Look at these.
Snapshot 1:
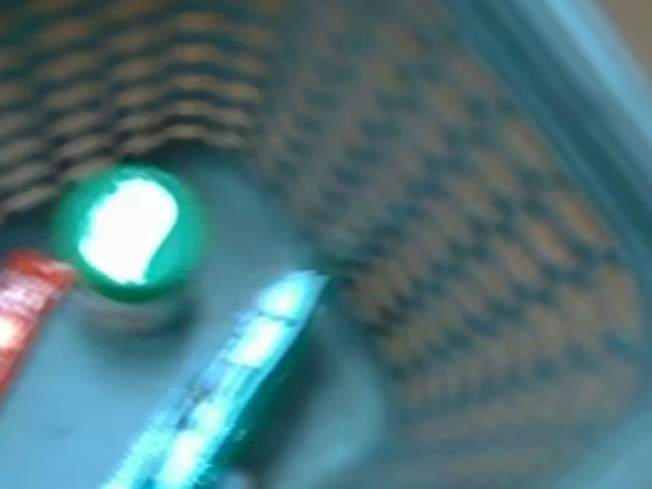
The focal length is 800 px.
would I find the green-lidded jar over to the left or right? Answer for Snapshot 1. Left
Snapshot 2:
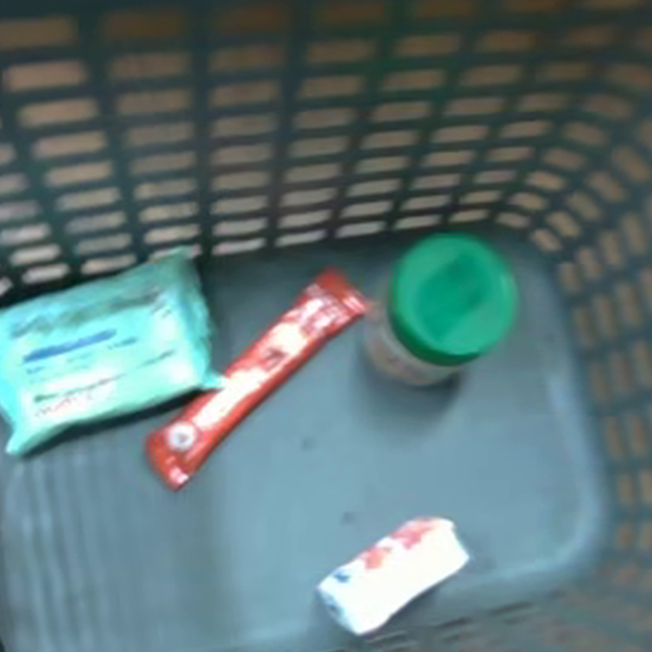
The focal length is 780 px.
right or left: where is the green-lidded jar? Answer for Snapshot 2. Right
